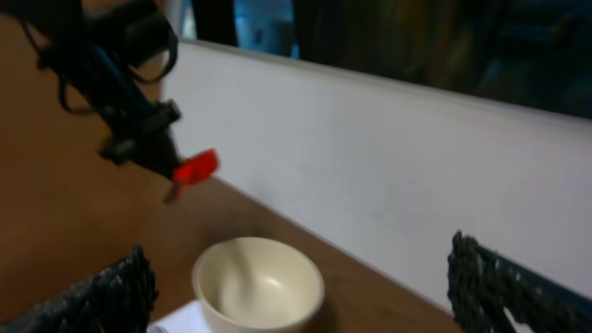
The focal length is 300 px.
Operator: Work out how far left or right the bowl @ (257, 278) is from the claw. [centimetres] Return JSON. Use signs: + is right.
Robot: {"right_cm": -5.7}
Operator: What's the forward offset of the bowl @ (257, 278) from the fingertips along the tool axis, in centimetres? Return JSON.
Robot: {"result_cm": 27.6}
